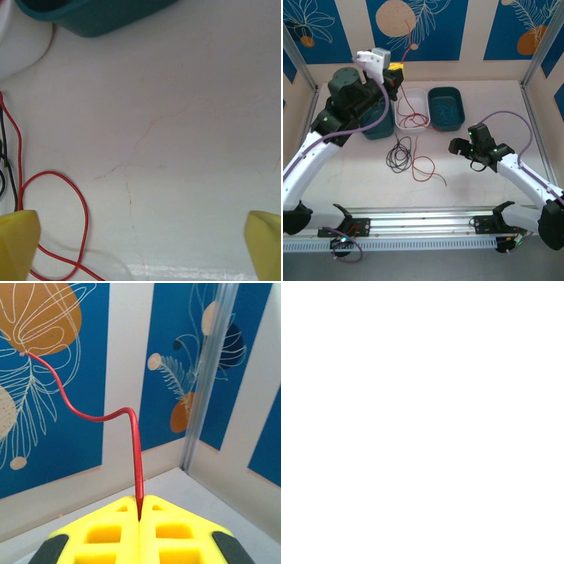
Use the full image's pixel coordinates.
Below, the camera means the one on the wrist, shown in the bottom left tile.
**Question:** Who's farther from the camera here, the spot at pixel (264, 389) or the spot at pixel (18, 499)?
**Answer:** spot at pixel (264, 389)

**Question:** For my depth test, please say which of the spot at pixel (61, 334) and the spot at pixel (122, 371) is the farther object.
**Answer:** spot at pixel (122, 371)

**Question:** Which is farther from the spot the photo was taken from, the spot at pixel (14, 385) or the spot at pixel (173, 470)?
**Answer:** spot at pixel (173, 470)

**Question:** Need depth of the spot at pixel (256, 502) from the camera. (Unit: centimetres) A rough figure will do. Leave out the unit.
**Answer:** 77

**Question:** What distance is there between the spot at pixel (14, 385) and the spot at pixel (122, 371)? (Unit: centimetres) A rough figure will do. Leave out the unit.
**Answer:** 26

